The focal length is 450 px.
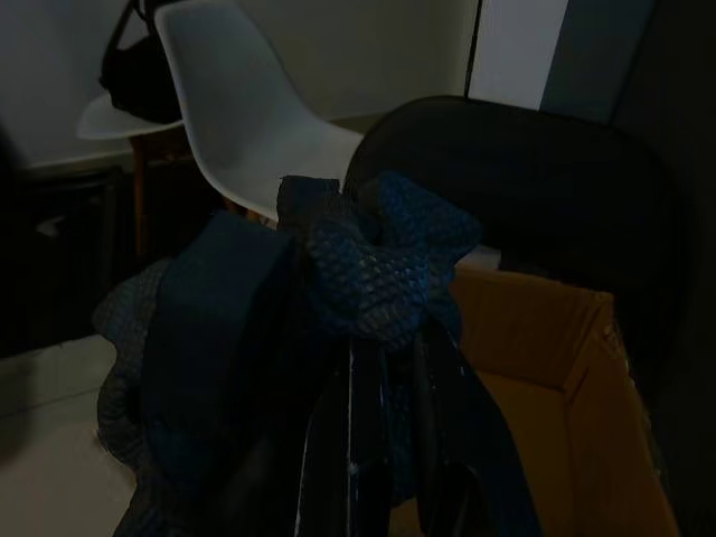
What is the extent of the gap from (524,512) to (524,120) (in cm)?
56.1

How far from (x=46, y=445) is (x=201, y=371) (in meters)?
1.109

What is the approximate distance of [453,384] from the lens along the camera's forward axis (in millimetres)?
78

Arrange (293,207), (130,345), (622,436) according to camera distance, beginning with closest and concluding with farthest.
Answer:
(130,345) → (293,207) → (622,436)

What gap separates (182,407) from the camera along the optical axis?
0.074 metres

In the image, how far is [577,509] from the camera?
0.469 meters

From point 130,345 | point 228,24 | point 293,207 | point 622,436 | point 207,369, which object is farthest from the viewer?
point 228,24

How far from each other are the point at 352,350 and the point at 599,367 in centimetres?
48.1

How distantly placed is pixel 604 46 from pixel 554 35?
7.8 centimetres

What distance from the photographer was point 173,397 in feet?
0.241

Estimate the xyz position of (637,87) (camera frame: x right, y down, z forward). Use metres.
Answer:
(0.345, -0.215, 0.566)

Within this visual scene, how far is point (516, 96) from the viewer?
0.583m

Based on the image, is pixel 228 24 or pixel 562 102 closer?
pixel 562 102

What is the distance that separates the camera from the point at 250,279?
7.7 cm

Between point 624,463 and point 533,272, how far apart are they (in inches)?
9.24

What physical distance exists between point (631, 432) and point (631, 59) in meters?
0.445

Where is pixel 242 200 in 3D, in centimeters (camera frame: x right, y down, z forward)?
(-24.4, -12.5, 94.5)

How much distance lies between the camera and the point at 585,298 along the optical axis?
50.1 centimetres

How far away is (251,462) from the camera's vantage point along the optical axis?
84mm

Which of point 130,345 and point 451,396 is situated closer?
point 451,396

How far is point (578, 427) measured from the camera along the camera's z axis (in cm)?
51.0

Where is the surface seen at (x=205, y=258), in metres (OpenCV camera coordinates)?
(-0.027, 0.000, 0.078)
